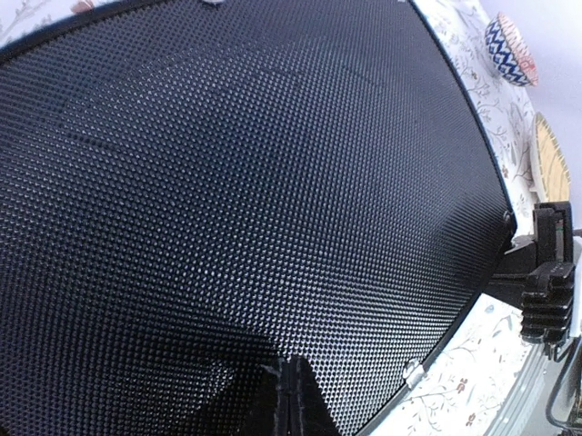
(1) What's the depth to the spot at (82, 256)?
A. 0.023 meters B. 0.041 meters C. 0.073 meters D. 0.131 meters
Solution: C
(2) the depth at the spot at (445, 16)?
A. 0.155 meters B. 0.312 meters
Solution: B
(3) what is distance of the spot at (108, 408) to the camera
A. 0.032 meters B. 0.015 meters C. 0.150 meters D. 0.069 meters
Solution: D
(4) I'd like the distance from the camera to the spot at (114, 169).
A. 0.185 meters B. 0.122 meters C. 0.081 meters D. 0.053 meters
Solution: C
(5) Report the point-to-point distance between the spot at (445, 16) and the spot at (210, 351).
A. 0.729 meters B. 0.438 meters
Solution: B
